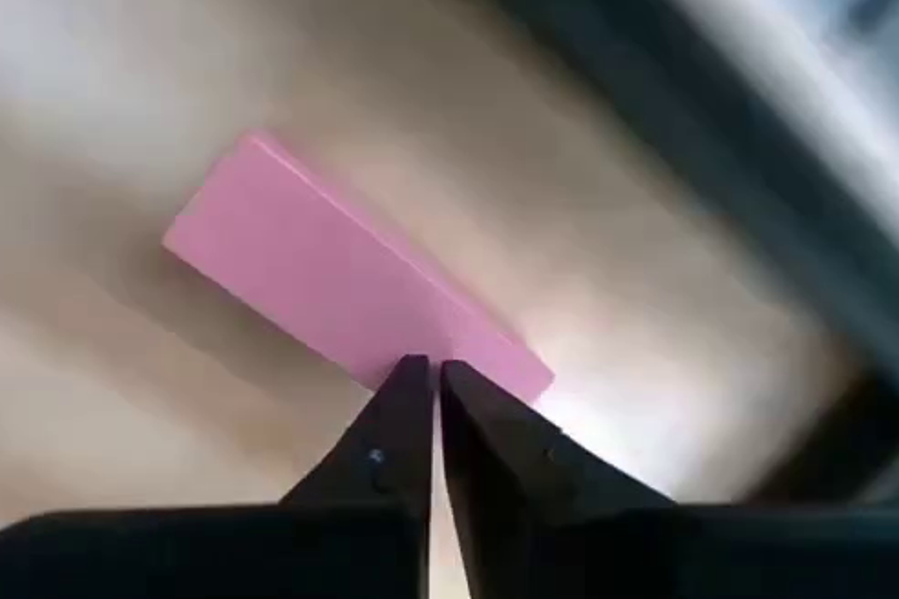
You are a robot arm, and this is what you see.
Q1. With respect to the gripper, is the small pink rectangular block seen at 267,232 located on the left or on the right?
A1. left

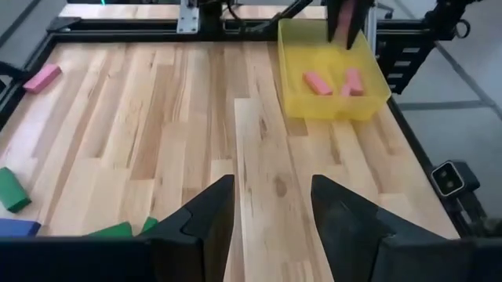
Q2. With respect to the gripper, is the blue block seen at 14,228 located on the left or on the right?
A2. left

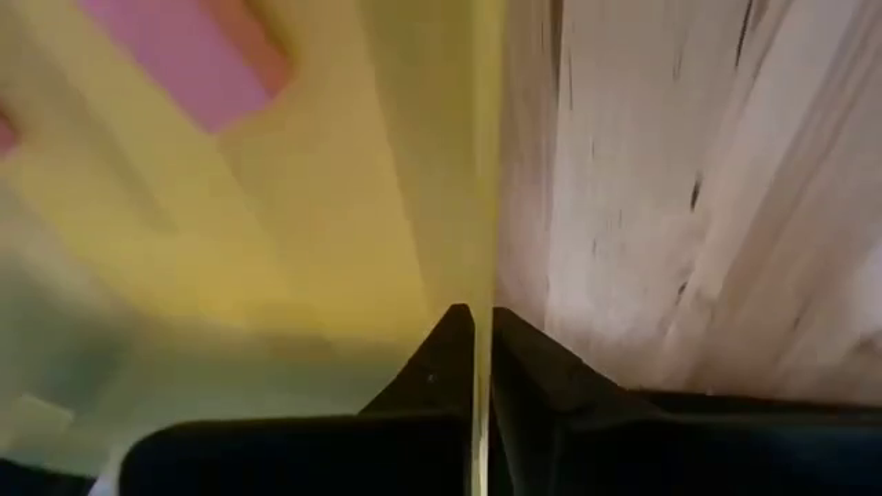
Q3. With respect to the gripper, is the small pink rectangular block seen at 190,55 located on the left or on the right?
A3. left

